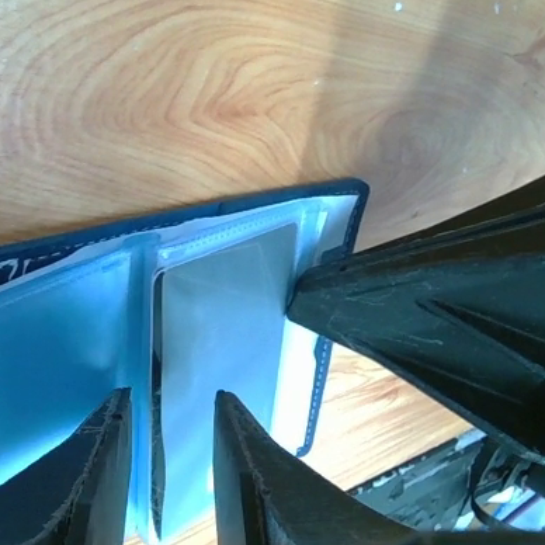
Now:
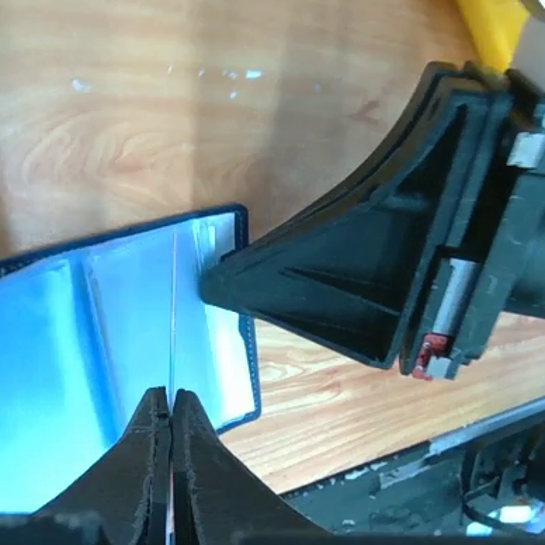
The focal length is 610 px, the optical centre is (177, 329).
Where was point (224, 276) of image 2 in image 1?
[331, 292]
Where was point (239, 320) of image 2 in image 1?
[318, 338]
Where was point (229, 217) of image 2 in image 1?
[349, 200]
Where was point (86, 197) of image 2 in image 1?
[166, 155]
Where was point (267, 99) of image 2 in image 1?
[430, 20]
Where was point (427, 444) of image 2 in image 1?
[454, 442]
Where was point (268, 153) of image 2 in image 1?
[412, 103]
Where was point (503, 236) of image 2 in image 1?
out of view
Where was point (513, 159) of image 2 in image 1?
out of view
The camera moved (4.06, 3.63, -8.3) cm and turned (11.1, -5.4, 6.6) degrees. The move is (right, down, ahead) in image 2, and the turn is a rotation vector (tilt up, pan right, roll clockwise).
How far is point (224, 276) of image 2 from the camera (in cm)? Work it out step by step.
Match in image 1: (331, 292)
Lens distortion: small
With the camera's turn undone = (331, 292) rotated by (-11.1, 5.4, -6.6) degrees = (396, 390)
Disparity in x = 396 − 224 = 172 px
Pixels from centre = 396 − 177 = 219 px
Depth = (focal length × move right − pixels from centre × move ahead) ÷ disparity = (610 × 4.06 − 219 × (-8.3)) ÷ 172 = (2476.6 − (-1817.7)) ÷ 172 = 4294.3 ÷ 172 = 25.0 cm
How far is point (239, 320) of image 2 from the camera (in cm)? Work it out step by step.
Match in image 1: (318, 338)
Lens distortion: small
With the camera's turn undone = (318, 338) rotated by (-11.1, 5.4, -6.6) degrees = (391, 439)
Disparity in x = 391 − 239 = 152 px
Pixels from centre = 391 − 177 = 214 px
Depth = (focal length × move right − pixels from centre × move ahead) ÷ disparity = (610 × 4.06 − 214 × (-8.3)) ÷ 152 = (2476.6 − (-1776.2)) ÷ 152 = 4252.8 ÷ 152 = 28.0 cm
